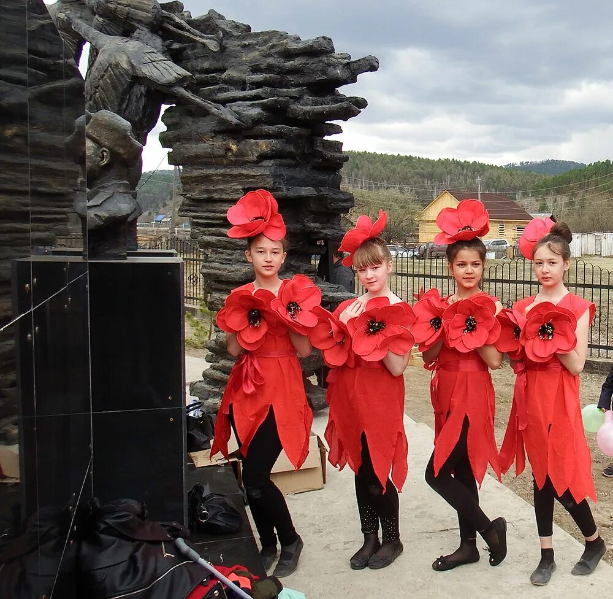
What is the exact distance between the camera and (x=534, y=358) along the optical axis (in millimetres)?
2957

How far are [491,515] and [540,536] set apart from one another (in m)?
0.75

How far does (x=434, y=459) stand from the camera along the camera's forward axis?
10.1 feet

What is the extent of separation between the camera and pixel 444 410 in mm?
3121

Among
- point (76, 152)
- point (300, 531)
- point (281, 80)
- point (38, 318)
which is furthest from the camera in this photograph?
point (281, 80)

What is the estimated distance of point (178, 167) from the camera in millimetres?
6281

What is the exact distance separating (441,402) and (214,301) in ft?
10.1

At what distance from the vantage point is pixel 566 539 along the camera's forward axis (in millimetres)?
3562

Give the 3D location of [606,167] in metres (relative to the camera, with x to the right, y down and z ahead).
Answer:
(21.78, -9.59, 46.69)

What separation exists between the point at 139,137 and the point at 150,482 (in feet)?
11.7

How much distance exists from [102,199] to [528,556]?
9.31 feet

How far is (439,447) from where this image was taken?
3.07 m

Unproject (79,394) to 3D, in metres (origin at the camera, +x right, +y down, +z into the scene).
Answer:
(-0.88, 0.37, 2.50)

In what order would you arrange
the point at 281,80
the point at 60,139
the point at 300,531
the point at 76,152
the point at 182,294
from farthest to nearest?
the point at 281,80 > the point at 300,531 > the point at 182,294 > the point at 76,152 > the point at 60,139

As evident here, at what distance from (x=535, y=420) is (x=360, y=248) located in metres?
1.16

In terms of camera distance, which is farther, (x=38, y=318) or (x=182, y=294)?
(x=182, y=294)

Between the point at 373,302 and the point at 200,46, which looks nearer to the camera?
the point at 373,302

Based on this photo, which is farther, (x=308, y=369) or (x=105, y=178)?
(x=308, y=369)

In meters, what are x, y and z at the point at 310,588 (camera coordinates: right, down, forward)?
(0.02, 1.40, 3.12)

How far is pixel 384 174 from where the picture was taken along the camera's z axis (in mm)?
55062

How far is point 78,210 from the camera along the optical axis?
8.04 ft

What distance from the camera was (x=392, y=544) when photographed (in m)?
3.33

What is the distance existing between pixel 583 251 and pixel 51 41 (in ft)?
92.0
